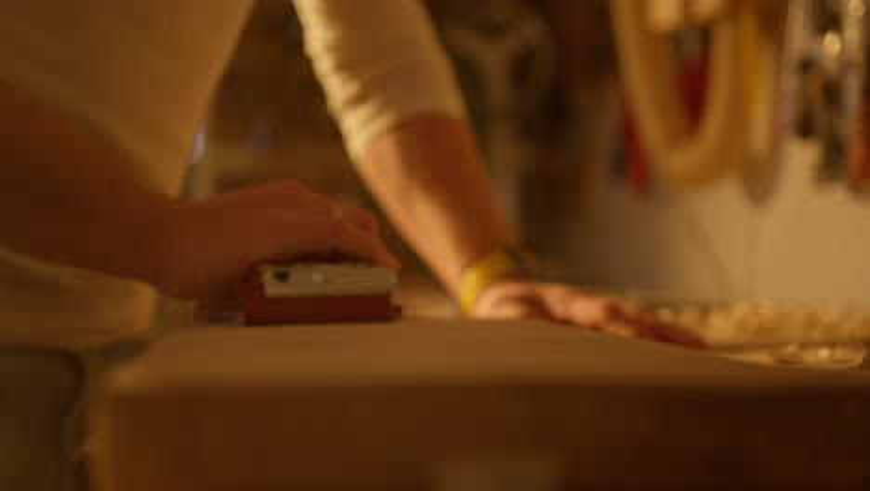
The yellow wristband lies at roughly 142 cm from the camera.
Taking depth into account, the yellow wristband at pixel [484, 276] and the spot at [49, 196] are 44 cm apart.
The red sanding block at pixel [318, 292] appears at a camera distance of 116 cm.
The camera is separated from the spot at [49, 196] by 111 cm.
The actual distance between the spot at [229, 253] and the red sanding block at pixel [318, 292] is close to 7 cm.
